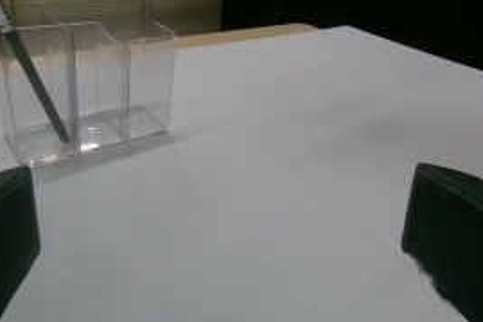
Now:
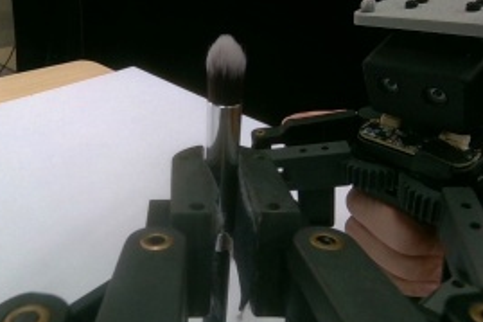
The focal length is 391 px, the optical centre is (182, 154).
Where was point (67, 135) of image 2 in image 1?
[300, 61]
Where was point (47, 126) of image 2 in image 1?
[284, 55]
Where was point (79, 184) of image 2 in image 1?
[316, 87]
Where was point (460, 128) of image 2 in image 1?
out of view
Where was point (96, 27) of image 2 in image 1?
[290, 14]
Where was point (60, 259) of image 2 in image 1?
[311, 120]
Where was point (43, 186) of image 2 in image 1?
[290, 85]
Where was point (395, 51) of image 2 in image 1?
out of view
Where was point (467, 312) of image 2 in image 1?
on the gripper
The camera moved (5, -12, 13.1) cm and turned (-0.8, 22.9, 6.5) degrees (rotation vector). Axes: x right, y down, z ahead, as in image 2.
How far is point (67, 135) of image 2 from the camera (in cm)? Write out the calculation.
Match in image 1: (300, 61)
Lens distortion: small
With the camera's turn undone = (300, 61) rotated by (0.8, -22.9, -6.5) degrees = (129, 55)
Disparity in y = 55 − 135 = -80 px
Pixels from centre = 55 − 154 = -99 px
Depth = (focal length × move down − pixels from centre × move ahead) / disparity = (391 × (-12) − (-99) × 13.1) / (-80) = (-4692 − (-1296.9)) / (-80) = -3395.1 / (-80) = 42.4 cm
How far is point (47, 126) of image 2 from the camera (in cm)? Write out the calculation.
Match in image 1: (284, 55)
Lens distortion: small
With the camera's turn undone = (284, 55) rotated by (0.8, -22.9, -6.5) degrees = (113, 49)
Disparity in y = 49 − 126 = -77 px
Pixels from centre = 49 − 154 = -105 px
Depth = (focal length × move down − pixels from centre × move ahead) / disparity = (391 × (-12) − (-105) × 13.1) / (-77) = (-4692 − (-1375.5)) / (-77) = -3316.5 / (-77) = 43.1 cm
